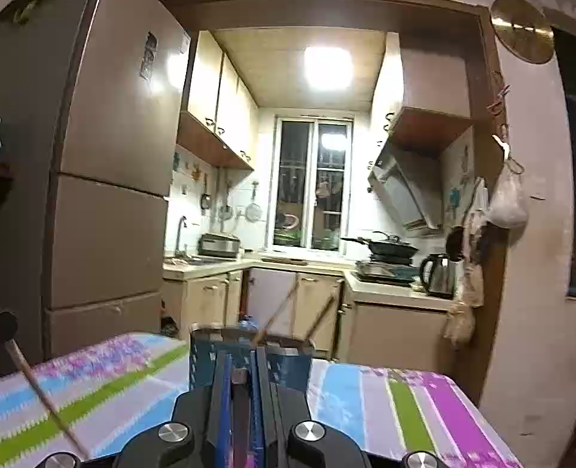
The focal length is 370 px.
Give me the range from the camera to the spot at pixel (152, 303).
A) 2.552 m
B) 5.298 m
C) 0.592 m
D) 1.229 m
D
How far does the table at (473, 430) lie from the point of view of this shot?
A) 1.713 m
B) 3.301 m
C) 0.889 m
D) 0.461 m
D
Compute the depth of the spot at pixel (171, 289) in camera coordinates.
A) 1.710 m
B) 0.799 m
A
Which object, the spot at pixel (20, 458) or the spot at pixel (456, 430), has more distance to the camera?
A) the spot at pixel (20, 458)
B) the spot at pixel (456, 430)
B
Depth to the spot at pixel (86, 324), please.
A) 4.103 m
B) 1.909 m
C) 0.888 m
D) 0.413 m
C
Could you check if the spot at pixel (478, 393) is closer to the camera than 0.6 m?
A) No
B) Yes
A
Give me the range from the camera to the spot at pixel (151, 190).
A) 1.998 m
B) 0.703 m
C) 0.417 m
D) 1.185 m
D
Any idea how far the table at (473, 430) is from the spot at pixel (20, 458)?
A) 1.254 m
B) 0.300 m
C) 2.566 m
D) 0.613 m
D
